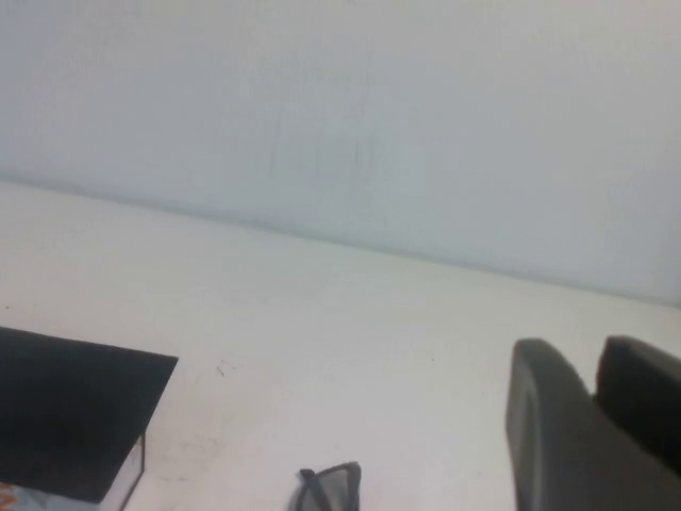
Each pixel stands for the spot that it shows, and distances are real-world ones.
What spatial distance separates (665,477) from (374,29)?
0.666 metres

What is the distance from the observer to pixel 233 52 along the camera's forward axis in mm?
713

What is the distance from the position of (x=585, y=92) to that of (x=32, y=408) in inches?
23.43

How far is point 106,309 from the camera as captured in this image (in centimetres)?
62.9

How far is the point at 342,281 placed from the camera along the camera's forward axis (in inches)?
29.45

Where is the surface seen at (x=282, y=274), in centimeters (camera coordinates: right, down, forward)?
(-6.5, 0.6, 74.8)

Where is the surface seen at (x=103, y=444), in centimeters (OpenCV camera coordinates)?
(-14.8, 11.0, 41.0)

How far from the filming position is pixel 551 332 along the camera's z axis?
70.0 centimetres

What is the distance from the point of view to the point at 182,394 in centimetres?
53.0

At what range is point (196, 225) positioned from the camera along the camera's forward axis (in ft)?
2.748

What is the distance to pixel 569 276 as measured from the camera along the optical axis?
31.39 inches

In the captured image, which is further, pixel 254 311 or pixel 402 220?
pixel 402 220

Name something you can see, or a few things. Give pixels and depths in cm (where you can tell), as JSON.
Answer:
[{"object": "pale wall", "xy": [341, 106], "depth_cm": 72.7}, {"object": "case", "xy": [75, 427], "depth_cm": 41.8}, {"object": "glasses", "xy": [331, 489]}]

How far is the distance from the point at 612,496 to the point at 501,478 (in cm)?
45.1

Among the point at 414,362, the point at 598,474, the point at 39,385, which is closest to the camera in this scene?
the point at 598,474

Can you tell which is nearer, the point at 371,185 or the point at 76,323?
the point at 76,323

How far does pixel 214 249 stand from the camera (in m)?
0.782

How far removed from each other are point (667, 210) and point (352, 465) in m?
0.496
